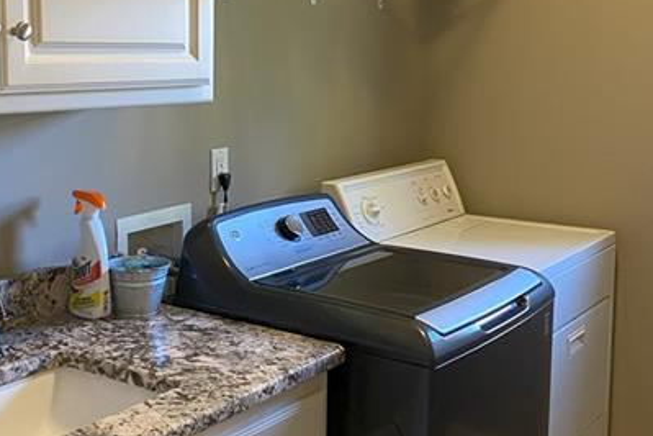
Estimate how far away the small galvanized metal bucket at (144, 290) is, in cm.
193.0
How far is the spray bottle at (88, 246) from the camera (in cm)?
189.1
